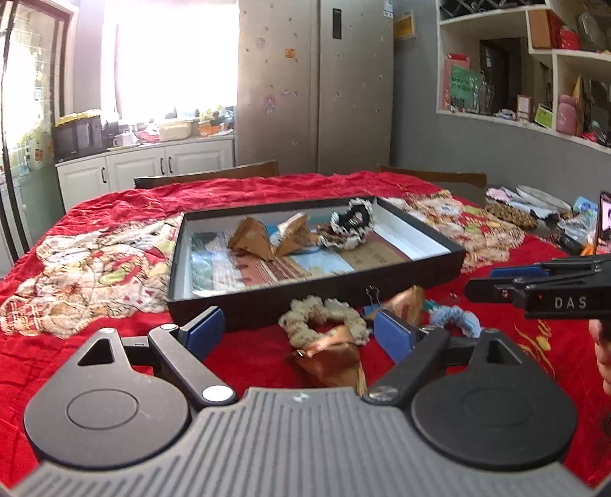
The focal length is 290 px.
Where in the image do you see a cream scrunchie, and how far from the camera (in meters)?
(325, 317), 0.242 meters

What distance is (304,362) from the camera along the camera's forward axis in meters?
0.181

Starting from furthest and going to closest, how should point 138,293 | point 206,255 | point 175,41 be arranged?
point 175,41 > point 206,255 > point 138,293

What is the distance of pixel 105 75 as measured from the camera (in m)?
1.571

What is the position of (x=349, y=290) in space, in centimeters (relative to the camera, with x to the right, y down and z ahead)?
(4.4, 4.4, 25.8)

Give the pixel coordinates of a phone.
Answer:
[605, 226]

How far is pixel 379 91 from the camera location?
4.805ft

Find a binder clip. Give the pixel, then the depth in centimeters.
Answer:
(370, 296), 26.3 centimeters

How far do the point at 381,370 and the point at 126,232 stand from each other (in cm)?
44.0

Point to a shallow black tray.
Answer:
(267, 302)

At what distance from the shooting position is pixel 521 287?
14.8 cm

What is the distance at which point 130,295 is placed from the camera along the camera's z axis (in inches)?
10.62

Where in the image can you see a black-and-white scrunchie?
(353,224)

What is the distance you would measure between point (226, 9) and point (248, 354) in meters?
2.489

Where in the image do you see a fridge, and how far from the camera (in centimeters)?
[317,84], 137.7 centimeters

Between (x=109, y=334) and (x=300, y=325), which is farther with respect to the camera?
(x=300, y=325)

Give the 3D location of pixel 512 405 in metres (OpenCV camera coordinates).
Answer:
(0.050, 0.038, 0.045)

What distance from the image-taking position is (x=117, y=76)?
1676 millimetres

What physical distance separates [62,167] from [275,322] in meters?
2.165

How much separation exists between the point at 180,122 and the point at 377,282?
190.9cm

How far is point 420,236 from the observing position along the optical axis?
37.6 cm

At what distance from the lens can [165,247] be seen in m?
0.378

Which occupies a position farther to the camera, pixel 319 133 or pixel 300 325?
pixel 319 133
